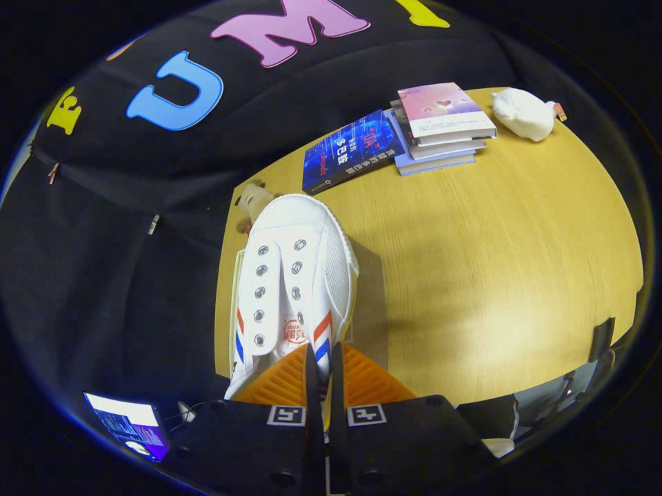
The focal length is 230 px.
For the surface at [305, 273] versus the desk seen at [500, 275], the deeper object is the desk seen at [500, 275].
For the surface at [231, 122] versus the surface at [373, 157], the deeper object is the surface at [231, 122].
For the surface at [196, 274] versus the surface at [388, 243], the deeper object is the surface at [196, 274].
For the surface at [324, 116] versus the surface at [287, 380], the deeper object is the surface at [324, 116].
